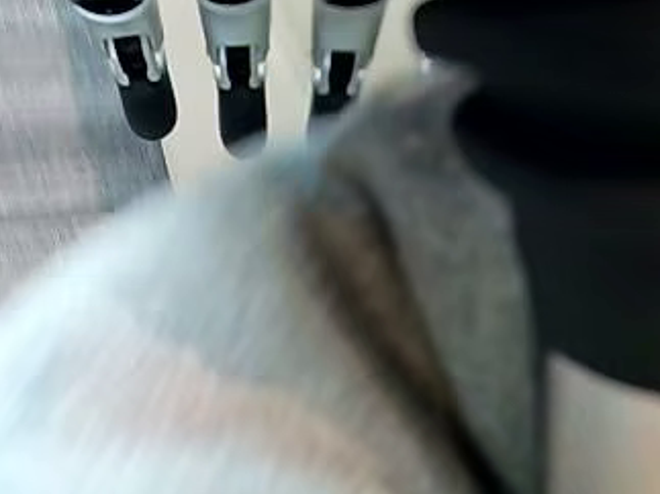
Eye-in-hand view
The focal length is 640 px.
Question: How much distance lies between pixel 248,350 and pixel 58,452, point to point? Answer in cm.
Answer: 2.4 cm

Question: Is pixel 103,374 at less than 5 cm from the camera?
Answer: no

Question: How much distance separates the camera from pixel 567,429? Answer in cm.
Answer: 6.6 cm

Question: From the camera, how far is pixel 327,150? Answer in cm.
Answer: 8.7 cm

Question: What's the depth of pixel 330,470 in this frame? Answer in cm.
Answer: 7.6 cm

Question: depth from camera for pixel 176,439
Answer in cm.
Answer: 7.4 cm

